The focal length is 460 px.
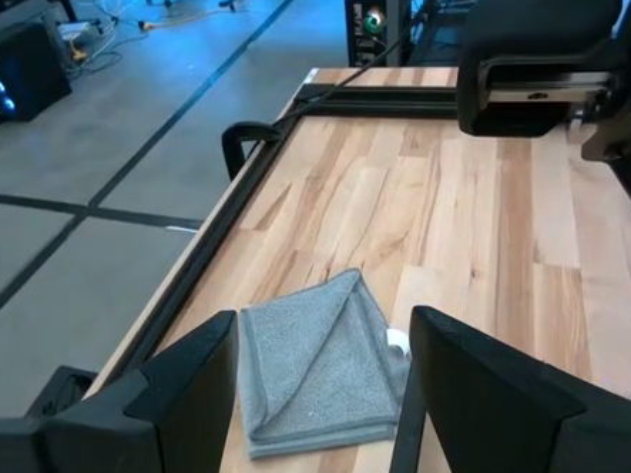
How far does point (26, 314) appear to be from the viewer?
1661mm

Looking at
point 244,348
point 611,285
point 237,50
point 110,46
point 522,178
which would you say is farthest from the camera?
point 110,46

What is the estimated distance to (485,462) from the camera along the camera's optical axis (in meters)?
0.076

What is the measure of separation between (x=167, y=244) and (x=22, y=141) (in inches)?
63.37

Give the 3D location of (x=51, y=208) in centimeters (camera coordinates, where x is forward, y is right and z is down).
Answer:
(216.3, -129.2, -13.7)

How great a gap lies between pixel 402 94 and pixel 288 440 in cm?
61.2

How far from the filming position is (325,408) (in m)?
0.398

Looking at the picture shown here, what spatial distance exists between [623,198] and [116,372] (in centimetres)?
60.1

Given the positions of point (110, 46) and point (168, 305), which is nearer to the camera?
point (168, 305)

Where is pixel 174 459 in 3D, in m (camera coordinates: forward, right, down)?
(0.062, -0.020, 0.031)

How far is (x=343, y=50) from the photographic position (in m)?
3.206

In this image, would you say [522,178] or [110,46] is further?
[110,46]

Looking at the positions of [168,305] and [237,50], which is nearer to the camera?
[168,305]

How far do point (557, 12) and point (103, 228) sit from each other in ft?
6.975

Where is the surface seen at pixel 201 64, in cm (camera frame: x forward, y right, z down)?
(332.3, -83.2, -124.6)

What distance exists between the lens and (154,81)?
10.456ft

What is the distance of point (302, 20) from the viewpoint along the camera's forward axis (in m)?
3.767

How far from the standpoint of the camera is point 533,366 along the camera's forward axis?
7.5cm

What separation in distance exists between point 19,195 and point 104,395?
2.698 metres

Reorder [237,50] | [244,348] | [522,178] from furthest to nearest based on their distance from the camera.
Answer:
1. [237,50]
2. [522,178]
3. [244,348]

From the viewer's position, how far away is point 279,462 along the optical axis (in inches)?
14.83

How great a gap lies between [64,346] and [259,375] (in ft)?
4.627

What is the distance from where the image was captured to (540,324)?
452mm
